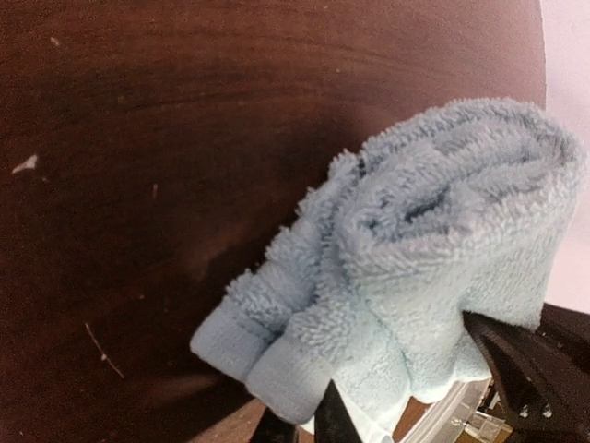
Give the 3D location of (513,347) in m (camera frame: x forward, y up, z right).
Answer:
(0.101, -0.048, 0.087)

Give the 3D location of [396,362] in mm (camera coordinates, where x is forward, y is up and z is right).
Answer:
(115, -53, 38)

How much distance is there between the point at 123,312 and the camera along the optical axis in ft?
0.197

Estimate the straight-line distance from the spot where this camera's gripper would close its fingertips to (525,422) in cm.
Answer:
11.4

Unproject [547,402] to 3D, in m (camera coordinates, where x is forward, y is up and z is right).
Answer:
(0.084, -0.069, 0.098)

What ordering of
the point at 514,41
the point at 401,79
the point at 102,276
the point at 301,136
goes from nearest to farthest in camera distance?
1. the point at 102,276
2. the point at 301,136
3. the point at 401,79
4. the point at 514,41

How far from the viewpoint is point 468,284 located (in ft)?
0.288

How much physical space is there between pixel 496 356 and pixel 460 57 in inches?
6.03

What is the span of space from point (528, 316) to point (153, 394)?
133 millimetres

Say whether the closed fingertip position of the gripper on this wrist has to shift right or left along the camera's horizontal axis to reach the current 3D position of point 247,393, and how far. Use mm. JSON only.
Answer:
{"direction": "left", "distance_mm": 19}

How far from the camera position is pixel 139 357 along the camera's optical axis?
0.065 m

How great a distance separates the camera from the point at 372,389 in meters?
0.112

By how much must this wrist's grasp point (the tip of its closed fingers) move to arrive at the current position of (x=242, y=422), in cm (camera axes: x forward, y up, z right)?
(0.1, -1.4, -2.2)

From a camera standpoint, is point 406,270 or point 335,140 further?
point 335,140

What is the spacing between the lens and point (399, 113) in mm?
107

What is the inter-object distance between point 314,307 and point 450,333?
7.5cm

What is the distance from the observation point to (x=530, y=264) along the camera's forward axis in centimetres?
7.7

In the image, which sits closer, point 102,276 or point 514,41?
point 102,276

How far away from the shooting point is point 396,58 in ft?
0.327

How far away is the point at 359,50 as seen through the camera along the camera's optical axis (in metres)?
0.087

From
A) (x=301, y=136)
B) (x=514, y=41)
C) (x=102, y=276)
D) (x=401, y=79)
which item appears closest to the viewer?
(x=102, y=276)

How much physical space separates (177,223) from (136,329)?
2.7 centimetres

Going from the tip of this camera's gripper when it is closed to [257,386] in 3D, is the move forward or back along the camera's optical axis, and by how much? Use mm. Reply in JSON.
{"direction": "back", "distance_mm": 26}

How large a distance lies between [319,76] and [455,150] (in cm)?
4.2

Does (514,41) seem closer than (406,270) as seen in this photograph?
No

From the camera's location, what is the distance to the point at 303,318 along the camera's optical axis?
6.8cm

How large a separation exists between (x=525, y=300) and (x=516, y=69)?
0.252 meters
